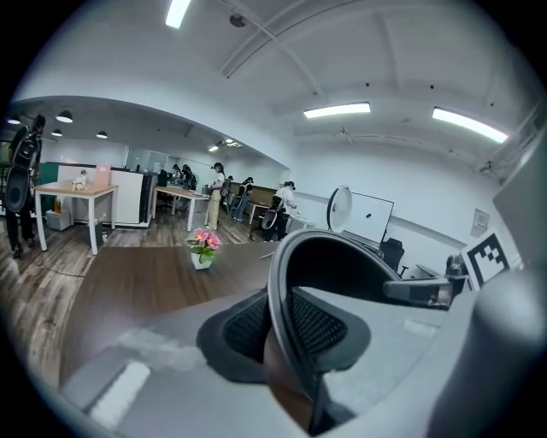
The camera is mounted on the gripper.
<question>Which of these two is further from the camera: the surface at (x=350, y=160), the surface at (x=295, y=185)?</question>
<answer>surface at (x=295, y=185)</answer>
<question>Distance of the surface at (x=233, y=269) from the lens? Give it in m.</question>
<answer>0.48</answer>
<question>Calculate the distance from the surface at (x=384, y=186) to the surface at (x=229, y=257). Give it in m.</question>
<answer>3.17</answer>
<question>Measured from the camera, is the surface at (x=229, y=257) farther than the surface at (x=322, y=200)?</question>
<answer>no</answer>
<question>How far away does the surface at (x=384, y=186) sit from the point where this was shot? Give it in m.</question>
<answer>2.25</answer>
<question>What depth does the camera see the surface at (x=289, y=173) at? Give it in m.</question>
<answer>3.84</answer>
